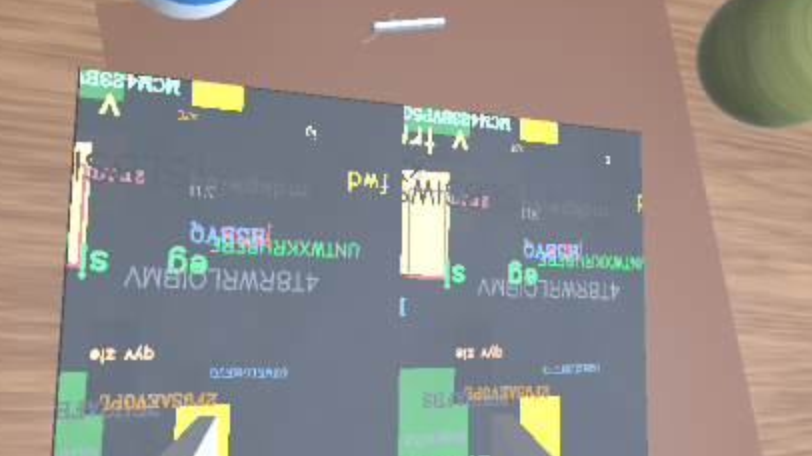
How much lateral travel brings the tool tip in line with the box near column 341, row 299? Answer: left by 4 mm
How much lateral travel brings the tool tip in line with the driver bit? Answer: right by 22 mm
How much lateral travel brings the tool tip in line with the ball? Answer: right by 174 mm
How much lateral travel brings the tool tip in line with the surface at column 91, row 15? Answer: left by 94 mm
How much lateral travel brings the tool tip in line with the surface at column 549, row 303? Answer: right by 75 mm
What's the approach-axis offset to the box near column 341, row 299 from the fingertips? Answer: 103 mm
